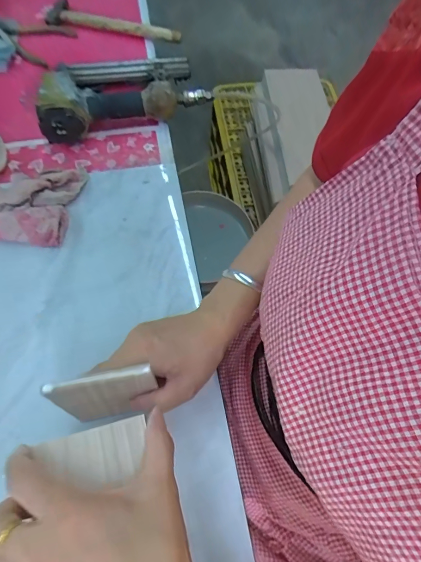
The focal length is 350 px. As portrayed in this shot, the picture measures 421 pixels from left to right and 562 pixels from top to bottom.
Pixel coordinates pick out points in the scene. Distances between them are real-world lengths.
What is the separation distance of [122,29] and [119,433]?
71.0 cm

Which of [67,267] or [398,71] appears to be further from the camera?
[67,267]

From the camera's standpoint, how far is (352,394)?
0.595 ft

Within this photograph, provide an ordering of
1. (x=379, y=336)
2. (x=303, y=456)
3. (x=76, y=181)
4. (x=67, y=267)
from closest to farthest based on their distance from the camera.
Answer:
(x=379, y=336) → (x=303, y=456) → (x=67, y=267) → (x=76, y=181)

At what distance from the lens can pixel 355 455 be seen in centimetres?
17.9

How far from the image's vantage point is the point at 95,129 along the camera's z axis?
20.79 inches

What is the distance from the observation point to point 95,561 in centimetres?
19.8

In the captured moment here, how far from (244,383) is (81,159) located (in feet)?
1.304

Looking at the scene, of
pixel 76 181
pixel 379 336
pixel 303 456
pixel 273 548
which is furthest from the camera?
pixel 76 181

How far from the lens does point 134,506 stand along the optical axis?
0.222m

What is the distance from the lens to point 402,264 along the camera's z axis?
168mm

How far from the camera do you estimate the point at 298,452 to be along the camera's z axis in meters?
0.206

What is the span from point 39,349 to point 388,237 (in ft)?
1.205

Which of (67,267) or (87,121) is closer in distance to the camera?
(67,267)

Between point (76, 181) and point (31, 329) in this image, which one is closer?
point (31, 329)

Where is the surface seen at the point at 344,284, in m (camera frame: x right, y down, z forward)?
(0.070, 0.002, 0.184)

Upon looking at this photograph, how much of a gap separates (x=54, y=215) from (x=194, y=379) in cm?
27.7

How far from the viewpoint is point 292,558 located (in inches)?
14.01

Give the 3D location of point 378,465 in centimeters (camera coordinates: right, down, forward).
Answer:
(8.1, 8.9, 17.0)

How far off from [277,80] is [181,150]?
2.292ft

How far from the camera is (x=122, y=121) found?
1.767ft

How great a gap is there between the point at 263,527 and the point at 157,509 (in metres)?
0.206

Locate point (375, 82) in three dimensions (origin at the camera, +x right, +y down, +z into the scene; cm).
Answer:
(11.8, -14.2, 25.1)
